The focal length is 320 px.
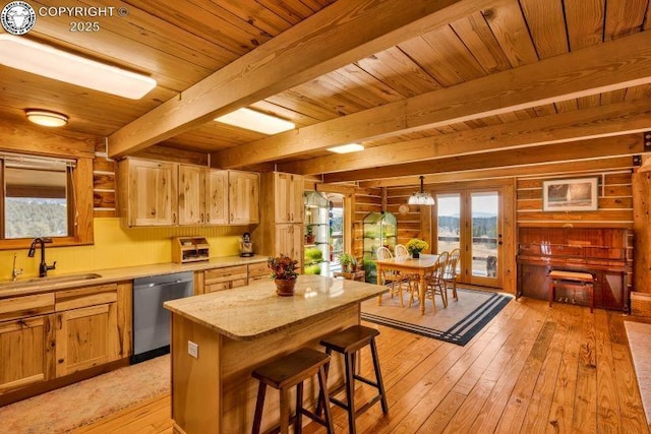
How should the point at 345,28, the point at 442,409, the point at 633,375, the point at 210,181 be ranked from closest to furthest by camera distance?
the point at 345,28 < the point at 442,409 < the point at 633,375 < the point at 210,181

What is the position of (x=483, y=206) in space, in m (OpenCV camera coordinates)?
(3.23, -0.21, 6.61)

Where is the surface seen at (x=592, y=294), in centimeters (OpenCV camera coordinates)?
(408, 118, 493)

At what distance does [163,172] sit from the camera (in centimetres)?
379

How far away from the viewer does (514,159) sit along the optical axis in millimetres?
4160

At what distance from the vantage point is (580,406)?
258 cm

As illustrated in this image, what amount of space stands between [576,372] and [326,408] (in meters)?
2.66

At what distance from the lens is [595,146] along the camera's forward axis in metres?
3.62

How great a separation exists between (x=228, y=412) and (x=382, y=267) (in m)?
3.84

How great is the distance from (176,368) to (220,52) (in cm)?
204

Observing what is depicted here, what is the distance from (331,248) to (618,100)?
494cm

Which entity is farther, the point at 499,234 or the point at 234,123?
the point at 499,234

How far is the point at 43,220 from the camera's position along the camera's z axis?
3.33m

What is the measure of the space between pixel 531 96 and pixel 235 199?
12.0 ft

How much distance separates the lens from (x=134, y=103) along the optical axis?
99.9 inches

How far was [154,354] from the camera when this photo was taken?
345 cm

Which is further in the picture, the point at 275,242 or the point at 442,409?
the point at 275,242

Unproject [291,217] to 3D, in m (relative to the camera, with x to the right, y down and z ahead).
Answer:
(-0.52, 0.00, 4.96)

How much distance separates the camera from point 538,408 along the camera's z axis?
255 cm

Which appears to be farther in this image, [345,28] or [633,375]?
[633,375]

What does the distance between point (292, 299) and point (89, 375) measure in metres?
2.27

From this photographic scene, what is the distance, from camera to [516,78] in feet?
6.58

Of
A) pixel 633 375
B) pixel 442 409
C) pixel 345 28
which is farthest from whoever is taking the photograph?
pixel 633 375
